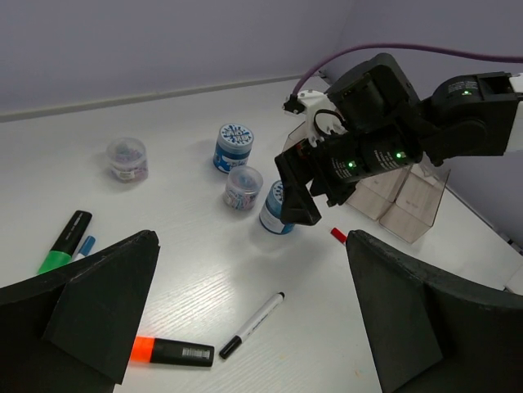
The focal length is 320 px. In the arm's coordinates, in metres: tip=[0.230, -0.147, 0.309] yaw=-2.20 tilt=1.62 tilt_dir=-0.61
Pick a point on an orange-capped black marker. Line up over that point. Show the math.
Orange-capped black marker: at (172, 353)
Going straight down, the gripper lands at: (193, 384)
Offset right in the picture: about -0.030 m
Offset up in the picture: about 0.028 m
Picture right, in the arm's axes = (cos(yaw), sin(yaw)) = (cos(-2.20), sin(-2.20)) = (-0.589, -0.808)
Picture up, in the arm's axes = (-sin(yaw), cos(yaw)) = (0.808, -0.589)
Move = offset right * picture right + offset up * picture up = -0.030 * (-0.589, -0.808) + 0.028 * (0.808, -0.589) = (0.040, 0.008) m
Goal = tip + move = (0.230, -0.147) + (0.040, 0.008) = (0.270, -0.139) m
Length of the move = sqrt(0.040^2 + 0.008^2) = 0.041 m
Lined up already (within 0.02 m)? 0.041 >= 0.02, so no
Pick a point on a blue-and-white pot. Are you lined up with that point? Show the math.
Blue-and-white pot: at (274, 211)
Going straight down, the gripper lands at: (193, 384)
Offset right in the picture: about 0.088 m
Offset up in the picture: about 0.235 m
Picture right, in the arm's axes = (cos(yaw), sin(yaw)) = (cos(-2.20), sin(-2.20)) = (-0.589, -0.808)
Picture up, in the arm's axes = (-sin(yaw), cos(yaw)) = (0.808, -0.589)
Move = offset right * picture right + offset up * picture up = 0.088 * (-0.589, -0.808) + 0.235 * (0.808, -0.589) = (0.138, -0.210) m
Goal = tip + move = (0.230, -0.147) + (0.138, -0.210) = (0.368, -0.357) m
Length of the move = sqrt(0.138^2 + (-0.210)^2) = 0.251 m
Lined up (within 0.02 m)? 0.251 >= 0.02, so no
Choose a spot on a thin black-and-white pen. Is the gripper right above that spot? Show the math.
Thin black-and-white pen: at (252, 325)
Going straight down, the gripper lands at: (193, 384)
Offset right in the picture: about 0.066 m
Offset up in the picture: about 0.073 m
Picture right, in the arm's axes = (cos(yaw), sin(yaw)) = (cos(-2.20), sin(-2.20)) = (-0.589, -0.808)
Picture up, in the arm's axes = (-sin(yaw), cos(yaw)) = (0.808, -0.589)
Move = offset right * picture right + offset up * picture up = 0.066 * (-0.589, -0.808) + 0.073 * (0.808, -0.589) = (0.020, -0.096) m
Goal = tip + move = (0.230, -0.147) + (0.020, -0.096) = (0.250, -0.243) m
Length of the move = sqrt(0.020^2 + (-0.096)^2) = 0.098 m
Lined up (within 0.02 m)? 0.098 >= 0.02, so no
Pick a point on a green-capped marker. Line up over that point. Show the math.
Green-capped marker: at (64, 242)
Going straight down, the gripper lands at: (193, 384)
Offset right in the picture: about -0.191 m
Offset up in the picture: about 0.150 m
Picture right, in the arm's axes = (cos(yaw), sin(yaw)) = (cos(-2.20), sin(-2.20)) = (-0.589, -0.808)
Picture up, in the arm's axes = (-sin(yaw), cos(yaw)) = (0.808, -0.589)
Move = offset right * picture right + offset up * picture up = -0.191 * (-0.589, -0.808) + 0.150 * (0.808, -0.589) = (0.234, 0.066) m
Goal = tip + move = (0.230, -0.147) + (0.234, 0.066) = (0.464, -0.081) m
Length of the move = sqrt(0.234^2 + 0.066^2) = 0.243 m
Lined up already (within 0.02 m)? 0.243 >= 0.02, so no
